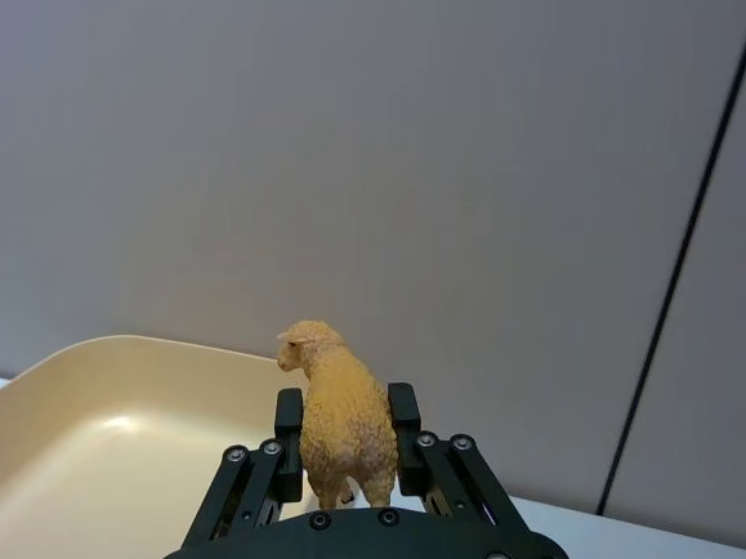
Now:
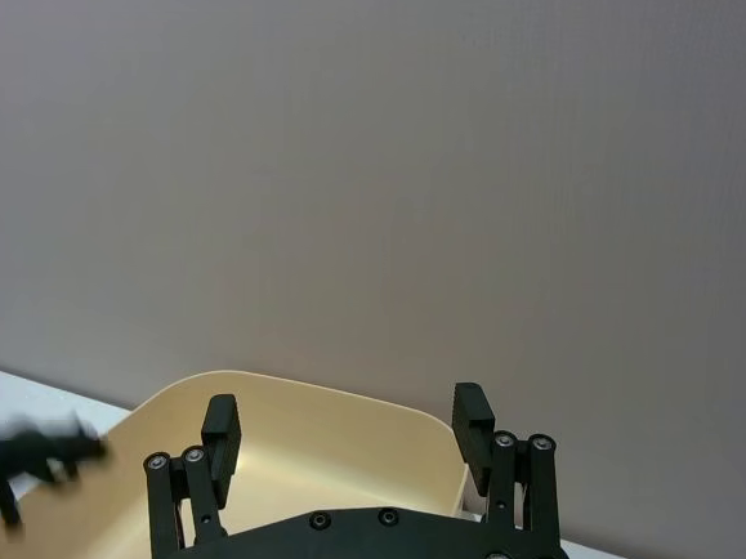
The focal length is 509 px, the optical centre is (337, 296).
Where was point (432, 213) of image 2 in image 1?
[315, 180]
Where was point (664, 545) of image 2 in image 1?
[514, 475]
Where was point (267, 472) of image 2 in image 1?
[162, 434]
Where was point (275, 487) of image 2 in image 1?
[169, 448]
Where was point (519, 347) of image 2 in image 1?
[394, 304]
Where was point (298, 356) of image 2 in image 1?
[192, 319]
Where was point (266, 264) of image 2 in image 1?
[159, 228]
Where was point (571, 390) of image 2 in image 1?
[438, 342]
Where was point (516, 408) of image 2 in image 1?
[392, 361]
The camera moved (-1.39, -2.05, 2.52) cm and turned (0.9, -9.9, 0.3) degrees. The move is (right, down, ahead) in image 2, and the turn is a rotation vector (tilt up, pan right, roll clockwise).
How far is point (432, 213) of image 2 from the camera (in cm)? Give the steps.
In image 1: (315, 180)
Lens distortion: small
With the camera's turn undone = (315, 180) rotated by (-0.9, 9.9, -0.3) degrees = (403, 187)
Parallax in x = 403 - 432 = -29 px
Pixels from centre = 403 - 337 = 66 px
Depth = (focal length · move right - pixels from centre · move ahead) / parallax = (509 · (-1.39) - 66 · 2.52) / (-29) = (-707.51 - 166.32) / (-29) = -873.83 / (-29) = 30.1 cm
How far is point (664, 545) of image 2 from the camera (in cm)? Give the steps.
In image 1: (514, 475)
Lens distortion: small
With the camera's turn undone = (514, 475) rotated by (-0.9, 9.9, -0.3) degrees = (623, 498)
Parallax in y = 498 - 545 = -47 px
Pixels from centre = 498 - 296 = 202 px
Depth = (focal length · move down - pixels from centre · move ahead) / parallax = (509 · (-2.05) - 202 · 2.52) / (-47) = (-1043.45 - 509.04) / (-47) = -1552.49 / (-47) = 33.0 cm
